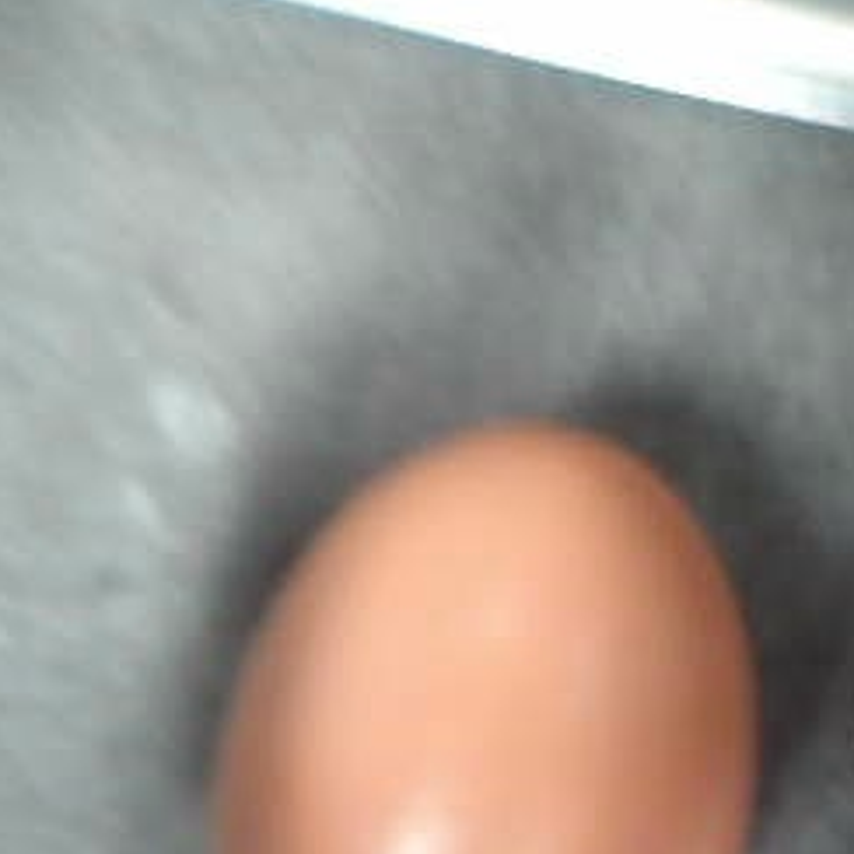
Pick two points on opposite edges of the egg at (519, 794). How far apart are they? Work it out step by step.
Physical size ≈ 4.5 cm
Endpoints: (211, 794), (754, 794)
Size in pixels = 754 - 211 = 543 px
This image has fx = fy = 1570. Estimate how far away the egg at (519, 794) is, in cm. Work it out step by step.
Depth = focal length · physical size / size in pixels = 1570 · 4.5 / 543 = 13.0 cm
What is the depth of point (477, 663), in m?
0.123
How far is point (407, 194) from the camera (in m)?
0.167
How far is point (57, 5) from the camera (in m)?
0.181
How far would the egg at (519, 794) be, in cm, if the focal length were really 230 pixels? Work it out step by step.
Depth = focal length · physical size / size in pixels = 230 · 4.5 / 543 = 1.9 cm
